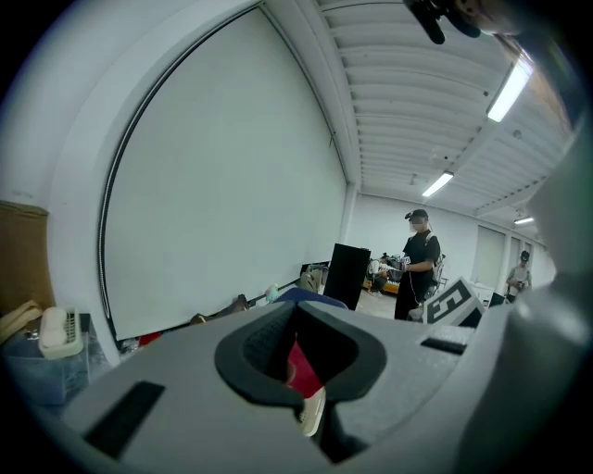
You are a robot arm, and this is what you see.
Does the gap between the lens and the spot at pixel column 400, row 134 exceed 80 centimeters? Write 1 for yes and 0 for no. 1
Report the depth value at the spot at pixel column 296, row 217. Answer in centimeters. 135.0 centimeters, roughly.
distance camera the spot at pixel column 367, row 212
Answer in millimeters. About 4140 millimeters from the camera.
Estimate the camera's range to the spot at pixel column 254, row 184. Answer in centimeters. Around 78.7 centimeters.
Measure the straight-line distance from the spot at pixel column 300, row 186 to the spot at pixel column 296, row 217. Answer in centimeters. approx 29.9 centimeters
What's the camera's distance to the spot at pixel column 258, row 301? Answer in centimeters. Depth: 101.9 centimeters.
